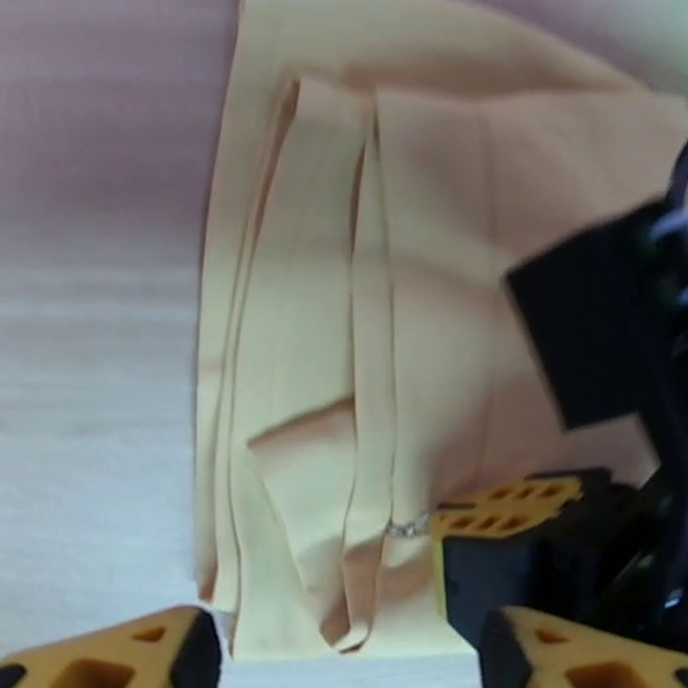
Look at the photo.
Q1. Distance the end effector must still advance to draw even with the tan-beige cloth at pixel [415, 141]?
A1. Still 16.4 centimetres.

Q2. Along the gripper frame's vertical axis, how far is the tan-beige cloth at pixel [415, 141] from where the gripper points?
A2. The gripper should go 6.1 centimetres up.

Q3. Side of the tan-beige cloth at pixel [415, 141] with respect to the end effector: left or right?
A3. Hmm, right.

